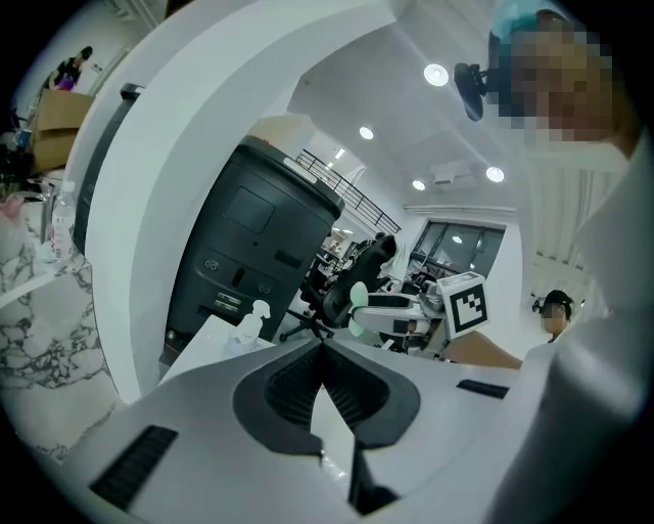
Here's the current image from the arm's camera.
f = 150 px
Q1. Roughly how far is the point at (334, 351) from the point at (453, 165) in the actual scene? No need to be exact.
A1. 5.9 metres

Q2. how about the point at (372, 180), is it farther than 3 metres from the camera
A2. yes

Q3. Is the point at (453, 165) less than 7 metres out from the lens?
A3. yes

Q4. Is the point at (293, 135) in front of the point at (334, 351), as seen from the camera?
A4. no

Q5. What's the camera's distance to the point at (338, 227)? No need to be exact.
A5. 5.9 metres

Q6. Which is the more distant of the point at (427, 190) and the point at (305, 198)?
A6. the point at (427, 190)

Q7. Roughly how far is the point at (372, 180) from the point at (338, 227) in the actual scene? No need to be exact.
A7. 2.4 metres

